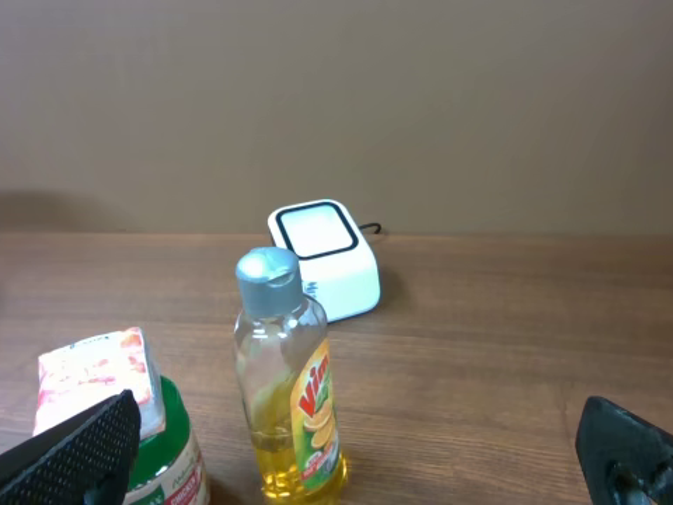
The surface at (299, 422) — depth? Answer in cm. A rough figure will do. Approximately 24 centimetres.
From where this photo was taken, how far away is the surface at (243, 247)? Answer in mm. Approximately 648 millimetres.
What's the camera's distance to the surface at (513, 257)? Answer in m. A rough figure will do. Approximately 0.54 metres.
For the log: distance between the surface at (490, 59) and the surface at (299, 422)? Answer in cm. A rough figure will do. Approximately 45 centimetres.
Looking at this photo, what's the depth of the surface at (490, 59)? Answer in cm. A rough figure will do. Approximately 51 centimetres.
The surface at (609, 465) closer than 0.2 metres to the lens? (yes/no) Yes.
